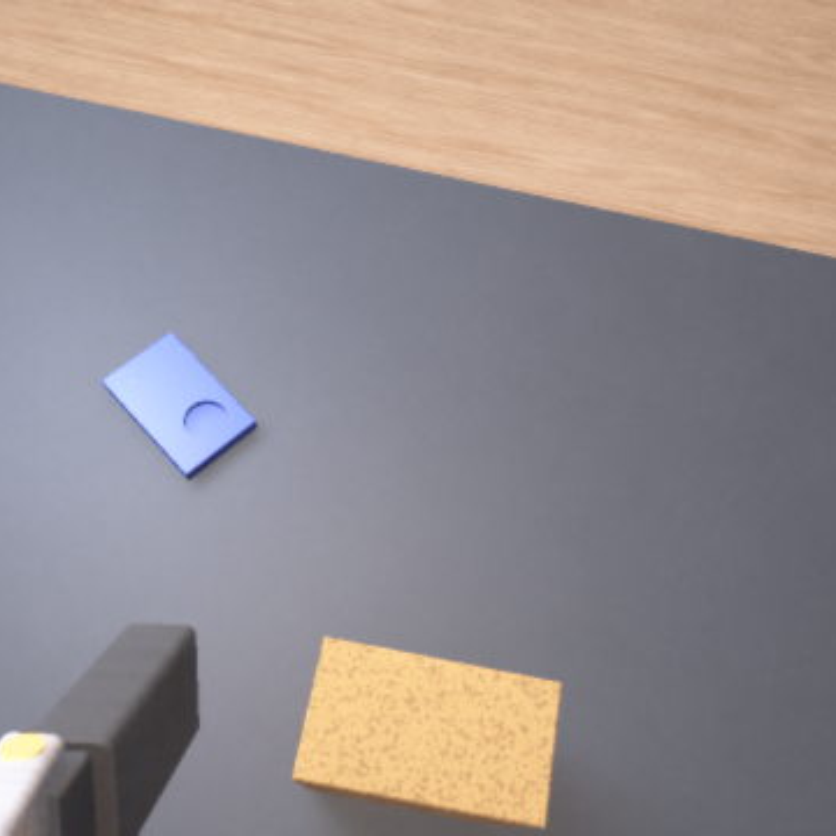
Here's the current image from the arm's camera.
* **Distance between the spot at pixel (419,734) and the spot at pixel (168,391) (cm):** 24.5
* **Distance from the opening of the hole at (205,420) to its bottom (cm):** 0.4
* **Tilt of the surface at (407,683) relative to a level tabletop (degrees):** 0
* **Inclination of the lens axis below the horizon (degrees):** 66
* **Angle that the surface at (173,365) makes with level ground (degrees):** 0
